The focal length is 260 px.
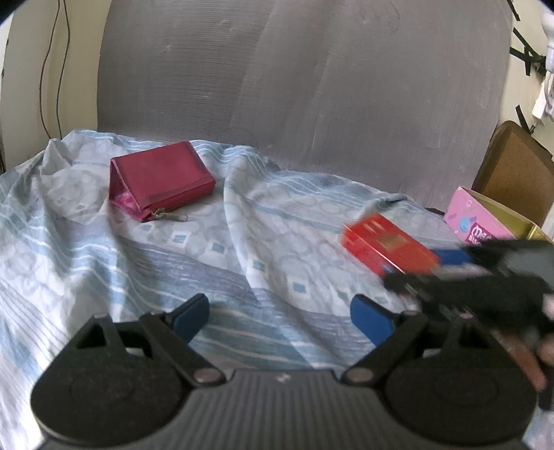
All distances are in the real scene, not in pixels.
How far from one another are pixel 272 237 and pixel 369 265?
0.091 m

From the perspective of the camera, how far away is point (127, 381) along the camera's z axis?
0.161 feet

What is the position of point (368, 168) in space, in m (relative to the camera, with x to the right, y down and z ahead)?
(0.151, -0.121, 0.432)

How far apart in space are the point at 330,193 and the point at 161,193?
21.8 centimetres

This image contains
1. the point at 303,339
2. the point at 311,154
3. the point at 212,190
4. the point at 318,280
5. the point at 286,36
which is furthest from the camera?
the point at 311,154

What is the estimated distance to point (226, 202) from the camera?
24.0 centimetres

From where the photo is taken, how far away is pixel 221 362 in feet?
0.398

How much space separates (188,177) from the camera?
0.786 ft

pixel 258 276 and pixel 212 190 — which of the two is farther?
pixel 212 190

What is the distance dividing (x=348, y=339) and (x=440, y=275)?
7.6cm

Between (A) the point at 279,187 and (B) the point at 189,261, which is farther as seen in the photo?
(A) the point at 279,187

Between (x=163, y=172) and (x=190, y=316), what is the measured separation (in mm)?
166

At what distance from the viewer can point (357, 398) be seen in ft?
0.158

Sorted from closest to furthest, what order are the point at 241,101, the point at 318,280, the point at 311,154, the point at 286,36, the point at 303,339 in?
the point at 303,339 → the point at 318,280 → the point at 286,36 → the point at 241,101 → the point at 311,154

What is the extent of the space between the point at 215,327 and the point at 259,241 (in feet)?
0.302

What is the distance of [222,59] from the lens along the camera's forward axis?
33.2 cm

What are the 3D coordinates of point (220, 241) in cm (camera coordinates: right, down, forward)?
(-5.2, 0.5, 20.6)

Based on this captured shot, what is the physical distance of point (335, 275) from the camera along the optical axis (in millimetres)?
207

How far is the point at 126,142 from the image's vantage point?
0.343 m

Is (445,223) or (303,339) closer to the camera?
(303,339)

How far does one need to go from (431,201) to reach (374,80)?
26.2cm

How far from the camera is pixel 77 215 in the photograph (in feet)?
0.603

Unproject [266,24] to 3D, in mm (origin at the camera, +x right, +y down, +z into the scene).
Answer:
(-26, -329, 298)
